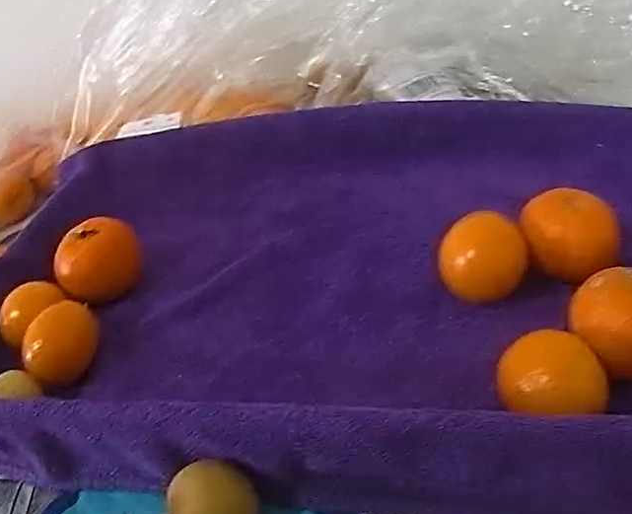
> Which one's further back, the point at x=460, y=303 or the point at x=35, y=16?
My answer is the point at x=35, y=16.
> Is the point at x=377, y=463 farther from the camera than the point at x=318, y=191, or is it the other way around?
The point at x=318, y=191 is the farther one.
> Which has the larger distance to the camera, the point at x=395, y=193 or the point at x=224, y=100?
I think the point at x=224, y=100.
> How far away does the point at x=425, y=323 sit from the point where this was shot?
Estimated at 21.7 centimetres.
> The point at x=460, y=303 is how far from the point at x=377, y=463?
Around 9.0 centimetres.
